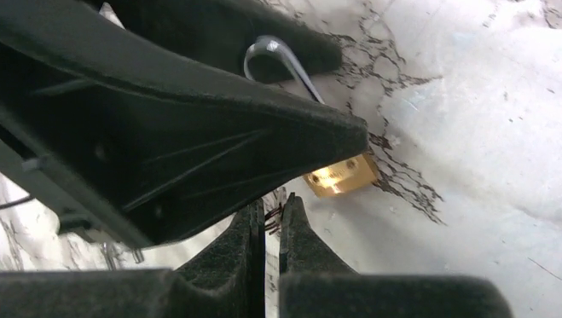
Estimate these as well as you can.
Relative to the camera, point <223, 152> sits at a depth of 4.4 in.
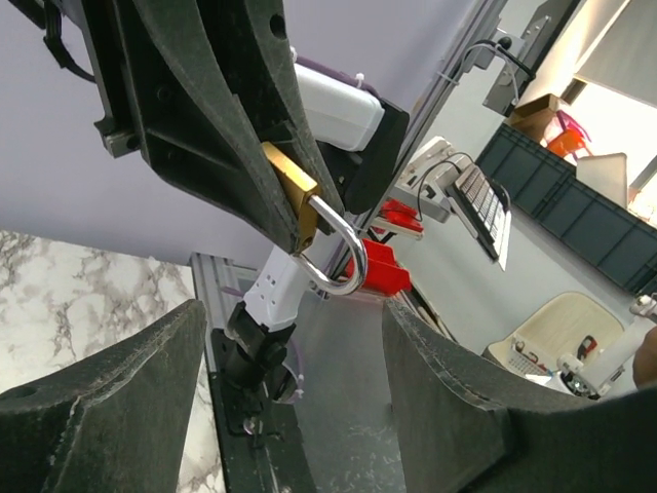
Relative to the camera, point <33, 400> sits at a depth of 2.5 in.
